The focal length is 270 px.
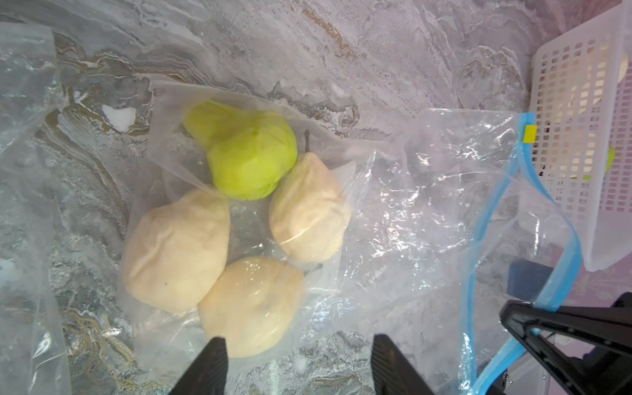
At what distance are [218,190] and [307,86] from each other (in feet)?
0.448

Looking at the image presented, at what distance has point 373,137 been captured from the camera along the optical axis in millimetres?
315

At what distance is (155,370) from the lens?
229 mm

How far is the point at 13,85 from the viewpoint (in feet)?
0.531

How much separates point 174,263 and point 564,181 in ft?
1.710

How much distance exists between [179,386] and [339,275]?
0.258 meters

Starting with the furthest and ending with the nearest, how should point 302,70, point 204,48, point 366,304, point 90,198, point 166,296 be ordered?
point 366,304
point 302,70
point 204,48
point 90,198
point 166,296

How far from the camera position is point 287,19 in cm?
24.6

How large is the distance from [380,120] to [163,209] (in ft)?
0.799

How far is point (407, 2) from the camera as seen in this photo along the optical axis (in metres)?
0.313

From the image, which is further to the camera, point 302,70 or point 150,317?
point 302,70

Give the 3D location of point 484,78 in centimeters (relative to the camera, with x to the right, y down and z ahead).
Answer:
(24.2, -16.1, 40.1)

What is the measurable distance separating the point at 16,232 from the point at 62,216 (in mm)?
27

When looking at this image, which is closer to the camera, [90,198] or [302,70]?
[90,198]

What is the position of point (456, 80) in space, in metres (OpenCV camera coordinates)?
(0.188, -0.147, 0.372)

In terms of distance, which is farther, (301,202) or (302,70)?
(302,70)

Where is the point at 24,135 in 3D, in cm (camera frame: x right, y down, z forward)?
(-19.5, -3.9, 16.7)

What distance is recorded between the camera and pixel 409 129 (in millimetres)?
341

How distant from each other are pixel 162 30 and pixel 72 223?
151 millimetres

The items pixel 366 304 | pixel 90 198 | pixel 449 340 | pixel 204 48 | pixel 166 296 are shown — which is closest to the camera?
pixel 166 296

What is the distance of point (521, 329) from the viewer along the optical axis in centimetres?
19.4

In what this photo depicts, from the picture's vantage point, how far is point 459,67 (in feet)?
1.219

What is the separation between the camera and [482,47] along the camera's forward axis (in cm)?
38.8
